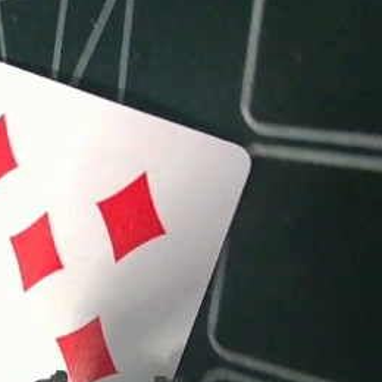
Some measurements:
What depth does the camera see the spot at (250,99) at in mm? Answer in a sentence.
Answer:
The spot at (250,99) appears at a camera distance of 88mm.
What depth does the camera see the spot at (146,254) at in mm? Answer in a sentence.
Answer:
The spot at (146,254) appears at a camera distance of 94mm.
What depth does the camera see the spot at (321,335) at in mm? Answer in a sentence.
Answer:
The spot at (321,335) appears at a camera distance of 86mm.
What depth does the camera see the spot at (53,174) at in mm? Answer in a sentence.
Answer:
The spot at (53,174) appears at a camera distance of 99mm.
What depth does the camera see the spot at (31,124) at in mm? Answer in a sentence.
Answer:
The spot at (31,124) appears at a camera distance of 100mm.
What depth does the camera see the spot at (41,170) at in mm? Answer in a sentence.
Answer:
The spot at (41,170) appears at a camera distance of 100mm.
Based on this photo, what's the distance between the spot at (41,170) and the spot at (31,124) in mm? Answer in a sentence.
Answer:
The distance from the spot at (41,170) to the spot at (31,124) is 9mm.
